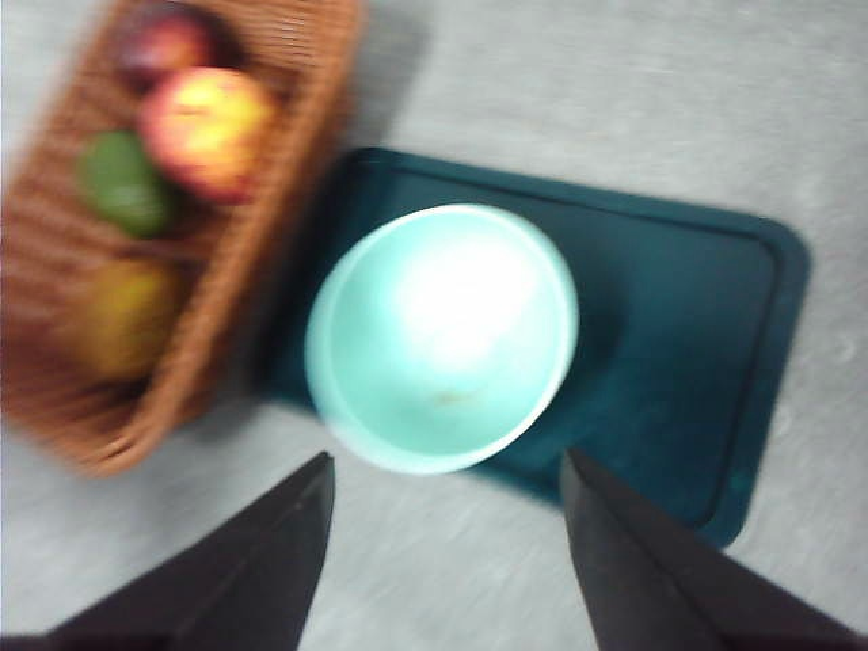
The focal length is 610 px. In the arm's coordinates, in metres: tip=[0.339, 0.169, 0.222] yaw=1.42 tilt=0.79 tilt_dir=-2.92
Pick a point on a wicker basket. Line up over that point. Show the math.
Wicker basket: pixel (175, 229)
Where the gripper would land: (581, 518)
Error right in the picture ≈ -0.239 m
Error up in the picture ≈ 0.176 m
Picture right, in the arm's axes = (cos(yaw), sin(yaw)) = (cos(1.42), sin(1.42)) = (0.150, 0.989)
Picture up, in the arm's axes = (-sin(yaw), cos(yaw)) = (-0.989, 0.150)
Move = error right × picture right + error up × picture up = -0.239 × (0.150, 0.989) + 0.176 × (-0.989, 0.150) = (-0.210, -0.210) m
Goal = tip + move = (0.339, 0.169) + (-0.210, -0.210) = (0.129, -0.041) m
Distance to move = √((-0.210)² + (-0.210)²) = 0.297 m
Lined up to begin with (within 0.02 m)? 0.297 ≥ 0.02, so no
